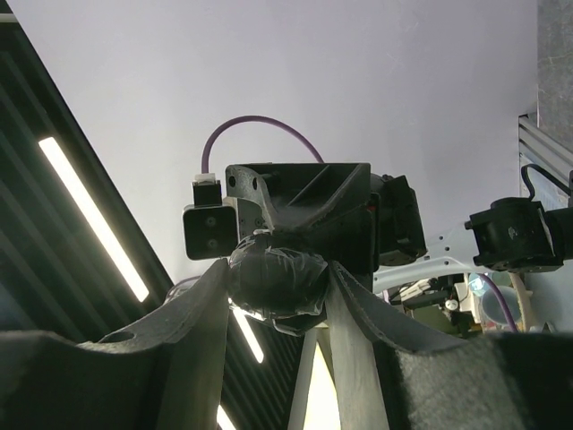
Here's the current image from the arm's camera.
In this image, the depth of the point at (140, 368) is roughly five centimetres.
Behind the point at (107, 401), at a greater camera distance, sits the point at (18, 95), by one hundred eighty-one centimetres.
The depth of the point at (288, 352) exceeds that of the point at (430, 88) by four hundred centimetres.
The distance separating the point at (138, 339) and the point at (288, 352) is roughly four hundred ninety-three centimetres.
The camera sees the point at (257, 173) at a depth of twenty-two centimetres.
